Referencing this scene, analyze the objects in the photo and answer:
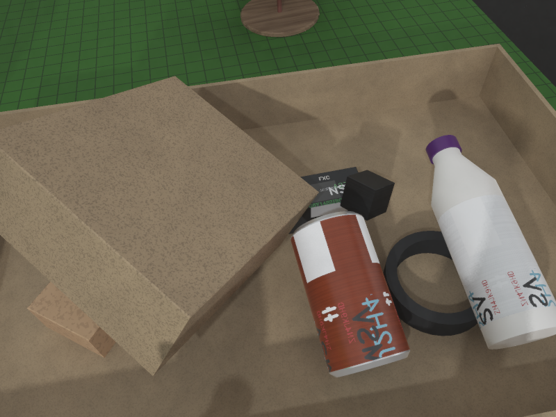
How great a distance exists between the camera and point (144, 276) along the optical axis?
0.915 feet

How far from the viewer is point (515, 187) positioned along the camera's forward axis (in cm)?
50.7

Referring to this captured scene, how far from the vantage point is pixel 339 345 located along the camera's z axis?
1.132ft

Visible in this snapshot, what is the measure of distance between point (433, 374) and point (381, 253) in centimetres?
12.4

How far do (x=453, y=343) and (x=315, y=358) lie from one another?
12.2cm

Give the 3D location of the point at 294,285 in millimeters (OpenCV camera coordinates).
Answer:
(16, 74, 444)

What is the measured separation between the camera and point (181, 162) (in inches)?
14.30

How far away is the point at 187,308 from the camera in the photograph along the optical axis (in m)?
0.277

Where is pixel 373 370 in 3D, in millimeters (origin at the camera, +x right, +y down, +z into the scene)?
(81, 138, 391)

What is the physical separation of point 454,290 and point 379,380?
0.380 feet

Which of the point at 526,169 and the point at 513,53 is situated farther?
the point at 513,53

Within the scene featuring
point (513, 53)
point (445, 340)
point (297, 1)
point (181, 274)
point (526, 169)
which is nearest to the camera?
point (181, 274)

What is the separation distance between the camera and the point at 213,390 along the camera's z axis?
15.20 inches

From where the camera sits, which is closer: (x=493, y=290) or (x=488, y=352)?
(x=493, y=290)

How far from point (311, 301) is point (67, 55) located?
1.891 feet

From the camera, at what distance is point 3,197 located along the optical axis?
317mm

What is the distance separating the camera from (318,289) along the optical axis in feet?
1.189
